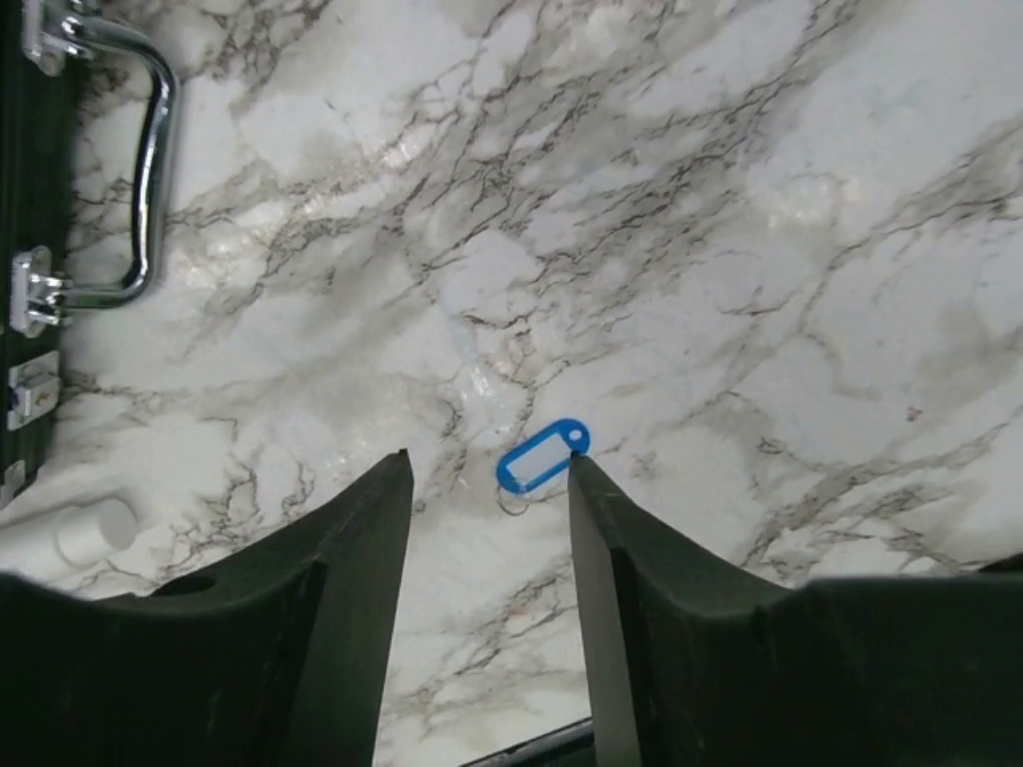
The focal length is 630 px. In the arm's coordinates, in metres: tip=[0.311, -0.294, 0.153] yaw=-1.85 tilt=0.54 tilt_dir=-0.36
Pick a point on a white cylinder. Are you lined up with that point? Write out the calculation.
White cylinder: at (48, 547)
Where the gripper would land: (487, 332)
Error right in the image ≈ -0.200 m
Error up in the image ≈ -0.092 m
Image right, in the arm's axes = (cos(yaw), sin(yaw)) = (cos(-1.85), sin(-1.85)) = (-0.276, -0.961)
Image up, in the arm's axes = (-sin(yaw), cos(yaw)) = (0.961, -0.276)
Move = error right × image right + error up × image up = -0.200 × (-0.276, -0.961) + (-0.092) × (0.961, -0.276) = (-0.033, 0.218) m
Target = tip + move = (0.311, -0.294) + (-0.033, 0.218) = (0.278, -0.076) m
Length of the move = √((-0.033)² + 0.218²) = 0.220 m
Lined up (within 0.02 m)? 0.220 ≥ 0.02, so no
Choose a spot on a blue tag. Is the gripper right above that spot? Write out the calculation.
Blue tag: at (534, 462)
Where the gripper would land: (487, 332)
Error right in the image ≈ 0.021 m
Error up in the image ≈ -0.065 m
Image right, in the arm's axes = (cos(yaw), sin(yaw)) = (cos(-1.85), sin(-1.85)) = (-0.276, -0.961)
Image up, in the arm's axes = (-sin(yaw), cos(yaw)) = (0.961, -0.276)
Move = error right × image right + error up × image up = 0.021 × (-0.276, -0.961) + (-0.065) × (0.961, -0.276) = (-0.068, -0.002) m
Target = tip + move = (0.311, -0.294) + (-0.068, -0.002) = (0.243, -0.296) m
Length of the move = √((-0.068)² + (-0.002)²) = 0.068 m
Lined up (within 0.02 m)? 0.068 ≥ 0.02, so no
